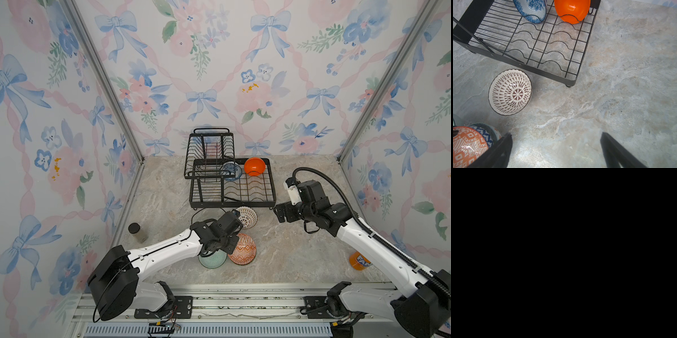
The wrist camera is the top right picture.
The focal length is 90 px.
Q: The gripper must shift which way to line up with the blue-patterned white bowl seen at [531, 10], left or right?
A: The blue-patterned white bowl seen at [531, 10]? left.
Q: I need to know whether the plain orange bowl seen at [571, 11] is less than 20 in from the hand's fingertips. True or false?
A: True
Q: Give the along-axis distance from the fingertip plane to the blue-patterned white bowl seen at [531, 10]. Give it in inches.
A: It's 14.1 in.
